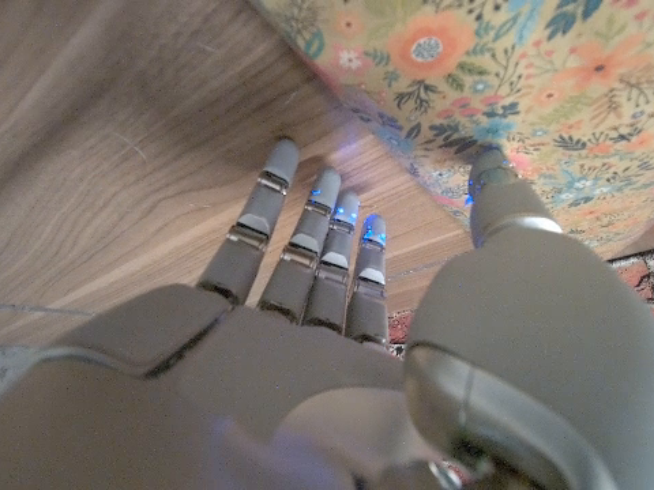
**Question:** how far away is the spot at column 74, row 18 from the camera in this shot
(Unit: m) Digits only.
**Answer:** 0.107

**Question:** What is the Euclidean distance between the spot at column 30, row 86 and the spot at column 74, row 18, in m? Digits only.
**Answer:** 0.038

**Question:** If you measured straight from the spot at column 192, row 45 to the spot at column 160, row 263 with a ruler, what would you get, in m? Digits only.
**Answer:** 0.212

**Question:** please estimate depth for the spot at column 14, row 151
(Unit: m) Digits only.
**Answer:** 0.155

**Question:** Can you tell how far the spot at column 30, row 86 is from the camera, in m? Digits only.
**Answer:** 0.127

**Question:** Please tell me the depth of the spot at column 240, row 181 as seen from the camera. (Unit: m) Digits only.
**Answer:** 0.191

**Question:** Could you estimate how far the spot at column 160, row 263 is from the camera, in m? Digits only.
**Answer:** 0.285

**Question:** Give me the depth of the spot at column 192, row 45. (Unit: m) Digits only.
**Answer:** 0.117

